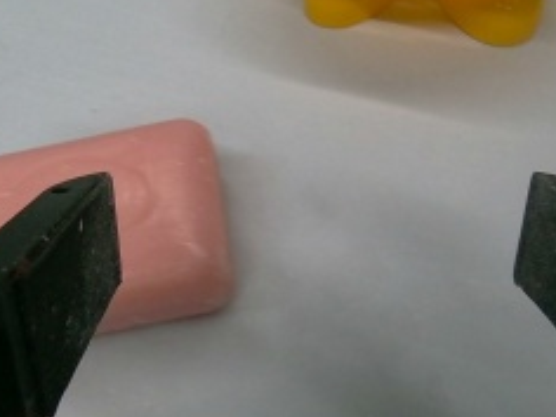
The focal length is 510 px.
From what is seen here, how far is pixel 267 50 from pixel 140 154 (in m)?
0.077

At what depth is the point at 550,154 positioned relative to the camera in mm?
158

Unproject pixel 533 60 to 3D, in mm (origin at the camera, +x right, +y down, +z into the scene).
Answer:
(90, -52, 177)

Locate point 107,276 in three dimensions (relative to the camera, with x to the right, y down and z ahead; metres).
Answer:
(-0.031, 0.012, 0.093)

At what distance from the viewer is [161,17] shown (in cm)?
20.8

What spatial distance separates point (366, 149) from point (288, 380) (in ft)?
0.247

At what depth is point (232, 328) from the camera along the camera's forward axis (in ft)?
0.458

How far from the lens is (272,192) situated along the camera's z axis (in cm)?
16.0

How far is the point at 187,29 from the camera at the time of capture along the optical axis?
0.664 ft

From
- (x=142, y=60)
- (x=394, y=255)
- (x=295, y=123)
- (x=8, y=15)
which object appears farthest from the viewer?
(x=8, y=15)

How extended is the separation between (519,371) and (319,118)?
95mm

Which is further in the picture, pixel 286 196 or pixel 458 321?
pixel 286 196

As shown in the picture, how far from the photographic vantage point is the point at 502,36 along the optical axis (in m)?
0.179

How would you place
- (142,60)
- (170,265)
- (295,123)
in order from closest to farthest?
(170,265), (295,123), (142,60)

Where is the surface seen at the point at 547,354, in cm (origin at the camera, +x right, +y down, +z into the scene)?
(6.8, 3.7, 13.0)

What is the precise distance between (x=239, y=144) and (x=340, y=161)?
0.034 metres

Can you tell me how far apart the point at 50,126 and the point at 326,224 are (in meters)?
0.107

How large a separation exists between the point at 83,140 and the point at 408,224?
0.097 m

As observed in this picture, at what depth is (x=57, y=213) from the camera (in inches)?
3.19

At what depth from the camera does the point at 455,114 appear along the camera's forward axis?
0.169 meters

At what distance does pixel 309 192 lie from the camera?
15.9 centimetres

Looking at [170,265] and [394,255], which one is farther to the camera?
[394,255]
